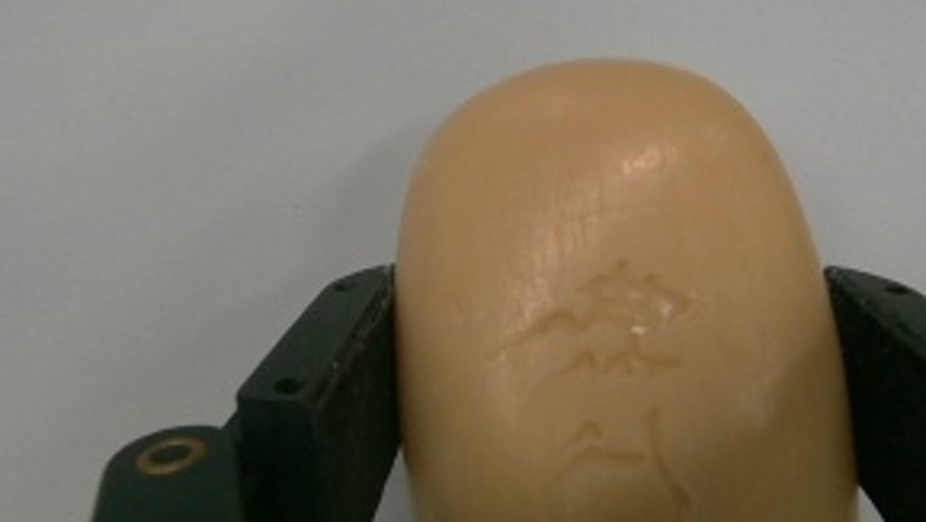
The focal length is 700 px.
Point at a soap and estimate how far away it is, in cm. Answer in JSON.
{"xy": [620, 379], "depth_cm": 7.6}
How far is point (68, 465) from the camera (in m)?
0.115
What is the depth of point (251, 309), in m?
0.124
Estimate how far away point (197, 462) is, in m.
0.064
